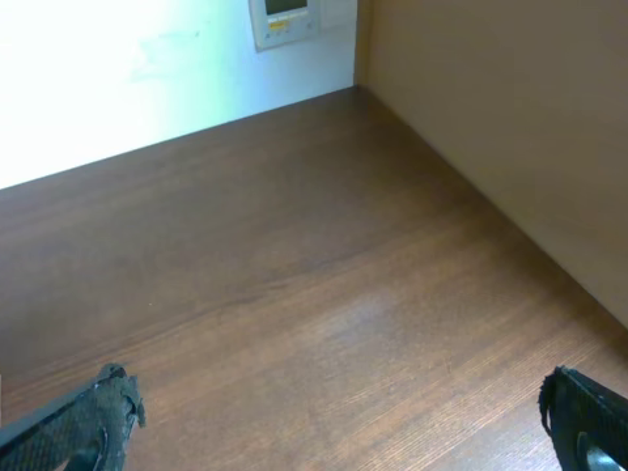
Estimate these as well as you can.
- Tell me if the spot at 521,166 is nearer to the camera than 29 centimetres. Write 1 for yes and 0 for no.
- 0
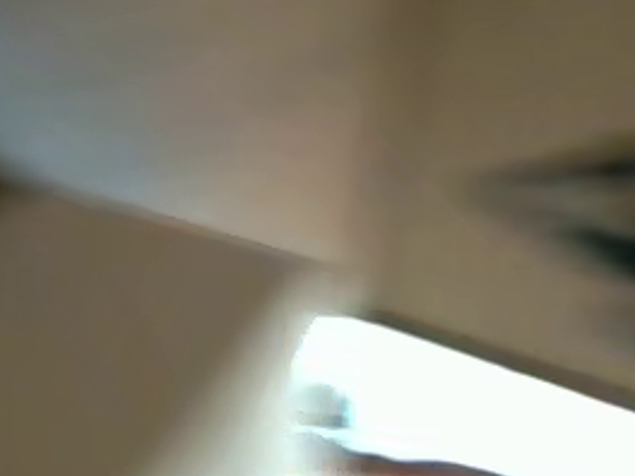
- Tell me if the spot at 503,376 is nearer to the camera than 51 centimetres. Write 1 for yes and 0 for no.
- 0
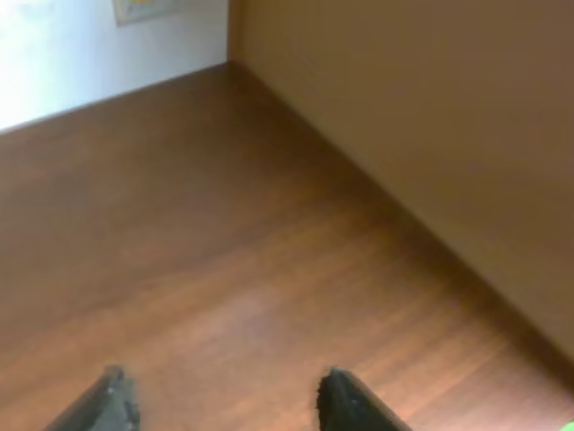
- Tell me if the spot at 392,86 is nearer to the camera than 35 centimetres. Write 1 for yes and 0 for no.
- 0
